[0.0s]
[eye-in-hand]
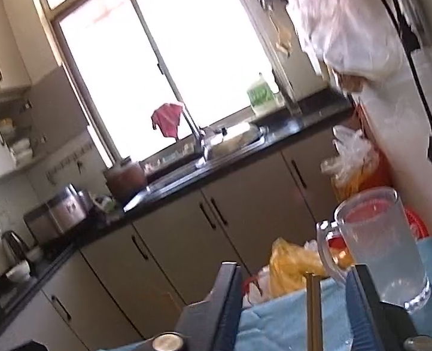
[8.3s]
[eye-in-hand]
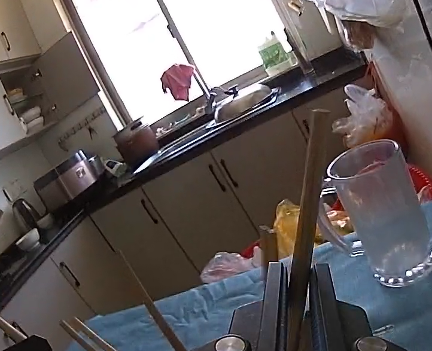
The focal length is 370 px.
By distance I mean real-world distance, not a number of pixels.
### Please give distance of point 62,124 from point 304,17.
Close to 1.59 metres.

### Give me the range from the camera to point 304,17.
Its depth is about 1.67 metres.

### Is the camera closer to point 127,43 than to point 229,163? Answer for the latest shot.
no

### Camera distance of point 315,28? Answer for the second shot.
Looks like 1.67 metres.

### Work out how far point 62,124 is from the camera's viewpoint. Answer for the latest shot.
Roughly 2.22 metres from the viewpoint.

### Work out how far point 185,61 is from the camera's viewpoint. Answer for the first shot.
2.03 metres from the camera.

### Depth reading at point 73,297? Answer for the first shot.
It's about 1.54 metres away.

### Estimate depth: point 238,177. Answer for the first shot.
I'd estimate 1.49 metres.

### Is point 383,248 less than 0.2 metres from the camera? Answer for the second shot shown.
no

